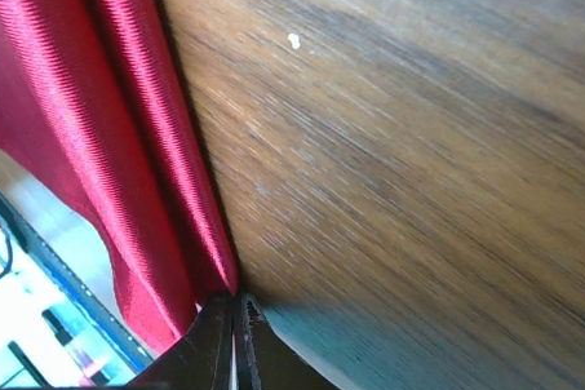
### Give the distance from the end effector fingertips to the red cloth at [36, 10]. (Unit: cm) Answer in JSON.
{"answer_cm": 9.0}

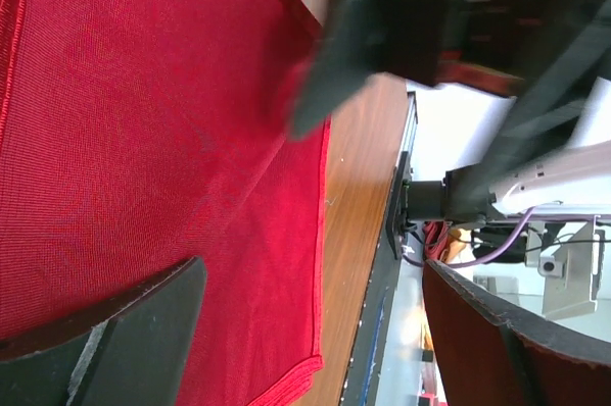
### Give the distance from the end effector fingertips to the red cloth at [150, 74]. (Unit: cm) Answer in JSON.
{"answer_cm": 9.0}

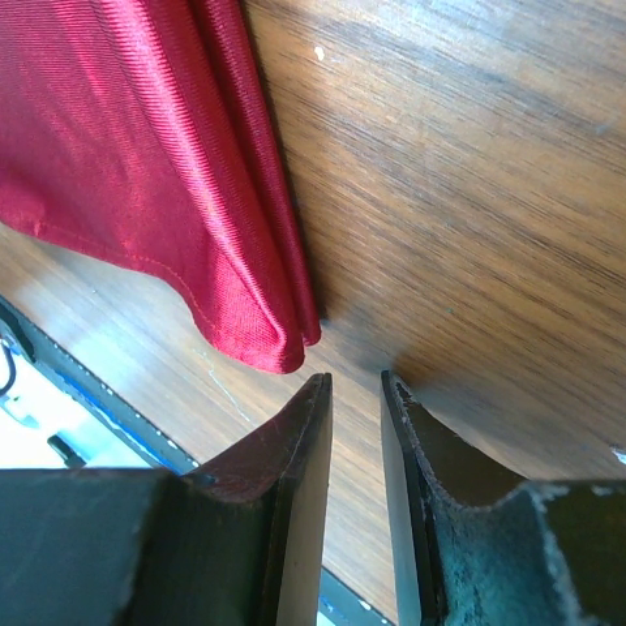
### Give the distance from the end effector fingertips to the red cloth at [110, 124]. (Unit: cm) Answer in JSON.
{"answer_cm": 10.4}

